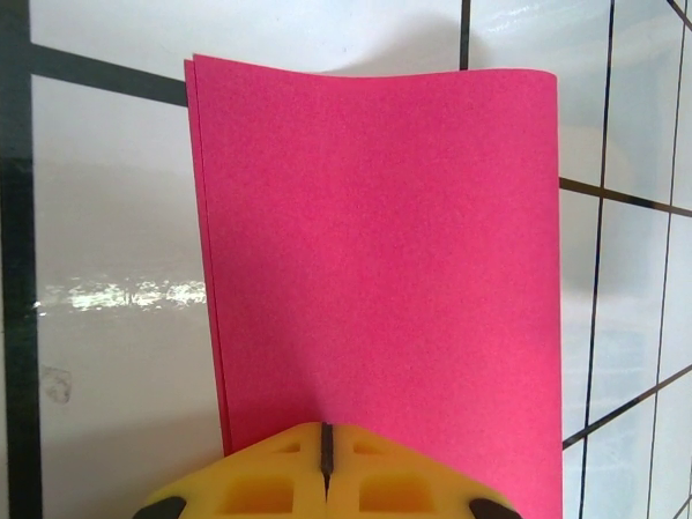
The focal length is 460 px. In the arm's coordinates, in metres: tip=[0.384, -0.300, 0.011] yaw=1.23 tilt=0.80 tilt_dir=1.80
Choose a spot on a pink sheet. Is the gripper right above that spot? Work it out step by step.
Pink sheet: at (380, 210)
Going straight down, the gripper lands at: (317, 441)
Gap right in the image ~ 0.015 m
Gap up in the image ~ 0.049 m
Image right, in the arm's axes = (cos(yaw), sin(yaw)) = (cos(1.23), sin(1.23)) = (0.334, 0.942)
Image up, in the arm's axes = (-sin(yaw), cos(yaw)) = (-0.942, 0.334)
Move = gap right * image right + gap up * image up = 0.015 * (0.334, 0.942) + 0.049 * (-0.942, 0.334) = (-0.041, 0.030) m
Goal = tip + move = (0.384, -0.300) + (-0.041, 0.030) = (0.343, -0.270) m
Length of the move = sqrt((-0.041)**2 + 0.030**2) = 0.051 m
Lined up (within 0.02 m)? 0.051 >= 0.02, so no
